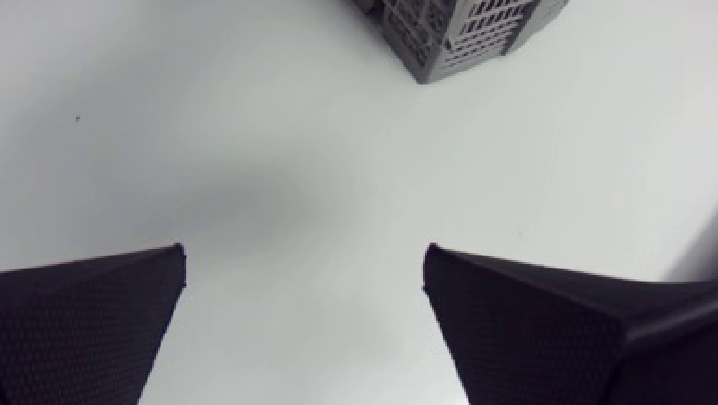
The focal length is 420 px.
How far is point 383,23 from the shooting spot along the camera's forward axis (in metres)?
0.24

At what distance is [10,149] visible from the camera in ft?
0.68

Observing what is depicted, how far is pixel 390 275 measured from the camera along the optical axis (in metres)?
0.22

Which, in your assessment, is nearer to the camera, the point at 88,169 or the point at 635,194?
the point at 88,169

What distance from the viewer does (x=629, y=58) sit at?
27.9 centimetres

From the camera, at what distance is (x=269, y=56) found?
9.56 inches

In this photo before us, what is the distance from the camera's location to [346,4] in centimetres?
26.0

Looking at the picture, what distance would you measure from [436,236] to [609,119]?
159mm

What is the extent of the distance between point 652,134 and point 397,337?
23.8 centimetres

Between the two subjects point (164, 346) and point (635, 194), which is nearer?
point (164, 346)

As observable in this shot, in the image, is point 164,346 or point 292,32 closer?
point 164,346

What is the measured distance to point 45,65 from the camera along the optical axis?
0.23 m

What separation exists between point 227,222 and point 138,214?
0.05m

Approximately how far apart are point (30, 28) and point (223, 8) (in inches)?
6.43

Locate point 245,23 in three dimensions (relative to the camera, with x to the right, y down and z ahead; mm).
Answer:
(-72, -115, 248)

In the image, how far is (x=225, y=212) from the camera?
216 millimetres

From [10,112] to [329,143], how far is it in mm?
225

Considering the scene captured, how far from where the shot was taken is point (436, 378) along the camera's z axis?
0.21 meters

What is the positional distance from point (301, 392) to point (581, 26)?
0.32 m

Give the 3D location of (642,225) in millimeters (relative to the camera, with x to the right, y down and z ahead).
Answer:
(194, 22, 241)

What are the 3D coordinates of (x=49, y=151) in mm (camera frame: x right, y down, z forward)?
(-193, -26, 211)
